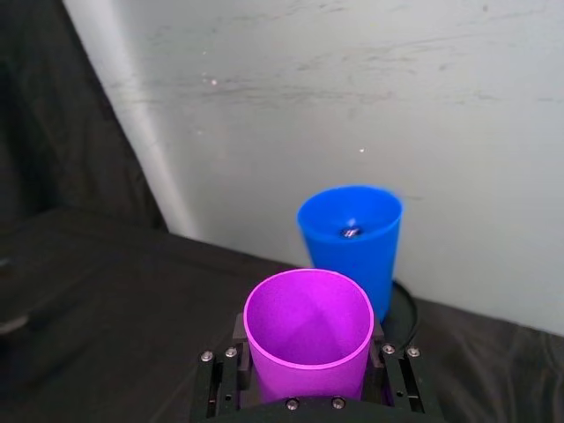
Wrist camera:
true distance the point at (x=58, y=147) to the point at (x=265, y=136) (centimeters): 47
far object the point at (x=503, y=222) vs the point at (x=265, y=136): point at (x=265, y=136)
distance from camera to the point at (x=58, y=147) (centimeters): 78
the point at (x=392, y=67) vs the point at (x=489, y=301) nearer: point at (x=392, y=67)
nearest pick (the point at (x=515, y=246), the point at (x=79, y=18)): point at (x=515, y=246)
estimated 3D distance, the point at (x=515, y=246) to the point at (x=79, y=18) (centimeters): 98
